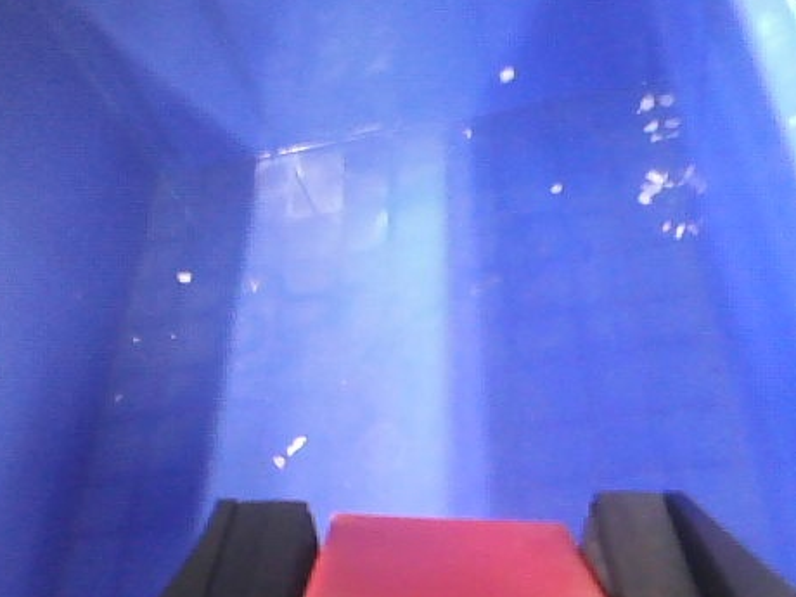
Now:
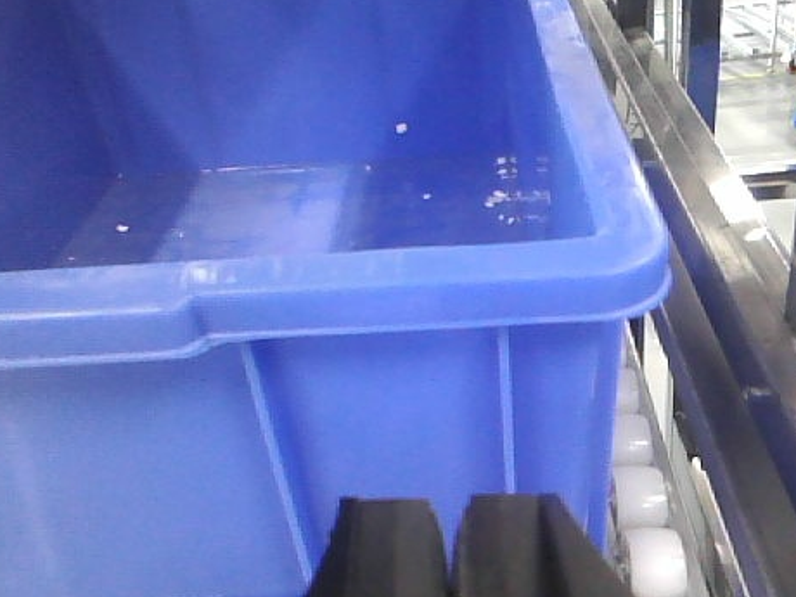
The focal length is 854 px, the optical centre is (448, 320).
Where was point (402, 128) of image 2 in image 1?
[509, 75]
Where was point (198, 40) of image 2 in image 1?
[224, 9]
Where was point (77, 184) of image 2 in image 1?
[117, 227]
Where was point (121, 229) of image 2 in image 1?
[184, 279]
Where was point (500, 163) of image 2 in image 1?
[647, 108]
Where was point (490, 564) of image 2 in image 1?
on the gripper
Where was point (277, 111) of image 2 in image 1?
[343, 78]
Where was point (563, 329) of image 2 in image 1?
out of view
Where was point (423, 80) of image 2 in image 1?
[533, 13]
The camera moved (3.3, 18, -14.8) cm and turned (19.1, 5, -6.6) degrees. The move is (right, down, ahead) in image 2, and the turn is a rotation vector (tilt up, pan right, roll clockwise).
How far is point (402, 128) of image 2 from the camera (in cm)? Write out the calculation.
Same point in image 1: (509, 75)
Lens distortion: small
With the camera's turn undone = (509, 75) rotated by (-19.1, -5, 6.6) degrees = (444, 370)
Shift in y = 370 - 128 = 242 px
Pixels from centre = 370 - 320 = 50 px
Depth = (focal length · move down - pixels from centre · move ahead) / shift = (854 · 18 - 50 · (-14.8)) / 242 = (15372 - (-740)) / 242 = 16112 / 242 = 66.6 cm
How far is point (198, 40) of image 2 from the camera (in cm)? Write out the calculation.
Same point in image 1: (224, 9)
Lens distortion: small
With the camera's turn undone = (224, 9) rotated by (-19.1, -5, 6.6) degrees = (180, 276)
Shift in y = 276 - 40 = 236 px
Pixels from centre = 276 - 320 = -44 px
Depth = (focal length · move down - pixels from centre · move ahead) / shift = (854 · 18 - (-44) · (-14.8)) / 236 = (15372 - 651.2) / 236 = 14720.8 / 236 = 62.4 cm
